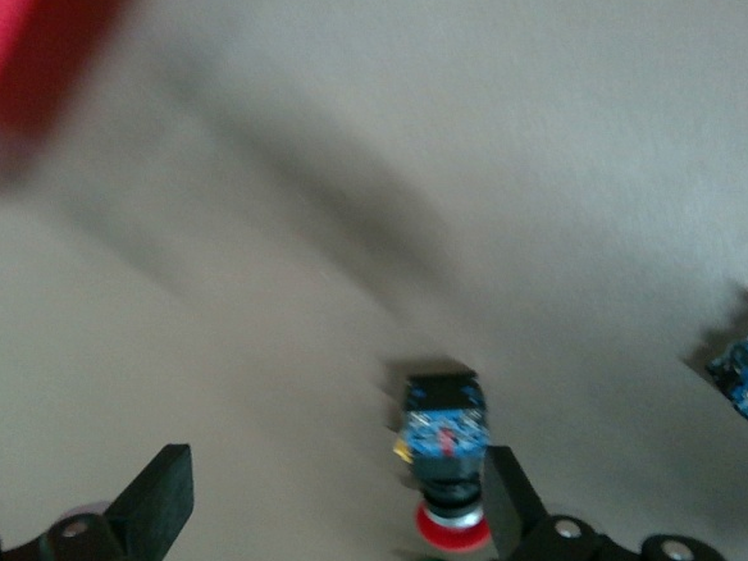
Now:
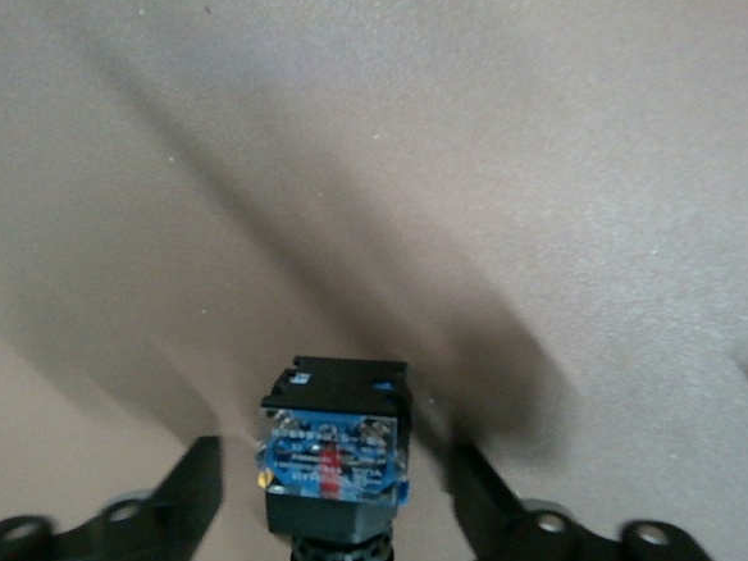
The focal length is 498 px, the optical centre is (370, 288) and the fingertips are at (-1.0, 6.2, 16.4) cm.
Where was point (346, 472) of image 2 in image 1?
[455, 441]
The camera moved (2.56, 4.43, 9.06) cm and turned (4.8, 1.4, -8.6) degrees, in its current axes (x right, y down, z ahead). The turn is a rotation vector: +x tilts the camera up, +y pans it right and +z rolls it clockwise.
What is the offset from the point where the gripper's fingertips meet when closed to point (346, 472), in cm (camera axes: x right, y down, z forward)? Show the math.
In image 1: (455, 441)
Lens distortion: small
Without the rotation = (455, 441) rotated by (-4.8, -1.4, 8.6) degrees = (417, 498)
Shift in x = 417 − 346 = 71 px
Pixels from centre = 417 − 370 = 47 px
Depth = (focal length × move right − pixels from centre × move ahead) ÷ shift = (498 × 2.56 − 47 × 9.06) ÷ 71 = (1274.88 − 425.82) ÷ 71 = 849.06 ÷ 71 = 12.0 cm
Right of the camera = (x − centre x) × depth ÷ focal length = (346 − 370) × 12.0 ÷ 498 = -0.6 cm
Down from the camera = (y − centre y) × depth ÷ focal length = (472 − 288) × 12.0 ÷ 498 = 4.4 cm
From the fingertips = (right, down, depth) − fingertips = (-0.6, 4.4, 12.0) − (-1.0, 6.2, 16.4) = (0.4, -1.8, -4.4) cm
If I closed now, would that point be between the fingertips? no
